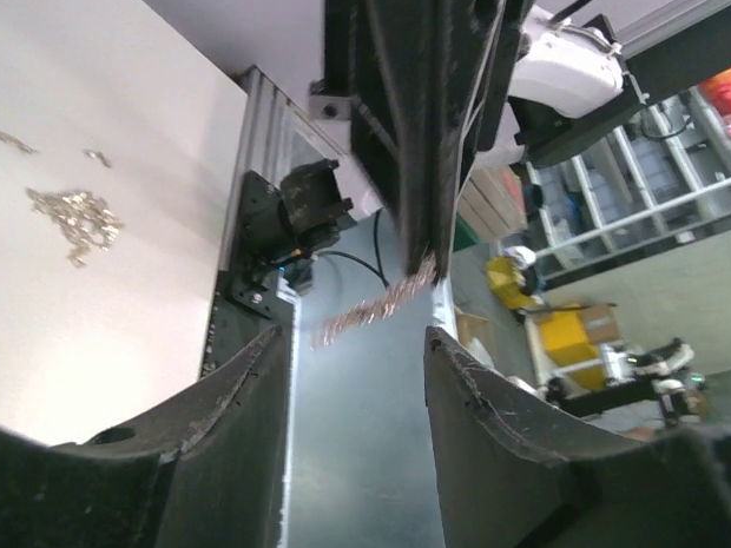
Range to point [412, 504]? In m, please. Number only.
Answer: 0.705
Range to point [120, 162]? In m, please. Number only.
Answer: 0.509
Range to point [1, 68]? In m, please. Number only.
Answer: 0.439
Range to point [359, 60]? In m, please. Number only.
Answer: 0.182
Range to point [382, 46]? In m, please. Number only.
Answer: 0.152
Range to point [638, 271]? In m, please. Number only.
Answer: 3.998
